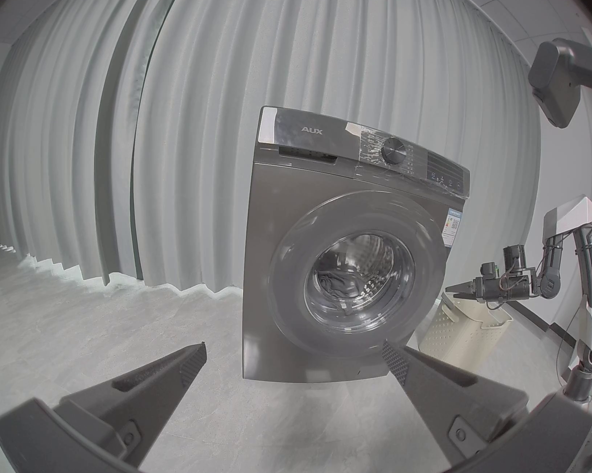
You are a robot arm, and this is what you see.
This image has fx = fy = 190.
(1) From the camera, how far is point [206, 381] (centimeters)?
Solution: Depth: 53.3 cm.
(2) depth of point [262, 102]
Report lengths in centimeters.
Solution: That's 80.3 cm.
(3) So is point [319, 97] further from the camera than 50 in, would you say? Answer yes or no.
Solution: no
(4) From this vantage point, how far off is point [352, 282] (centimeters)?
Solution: Roughly 61.8 cm from the viewpoint.
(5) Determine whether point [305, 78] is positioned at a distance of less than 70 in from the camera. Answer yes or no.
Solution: yes
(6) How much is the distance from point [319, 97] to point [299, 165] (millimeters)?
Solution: Looks like 711 mm.
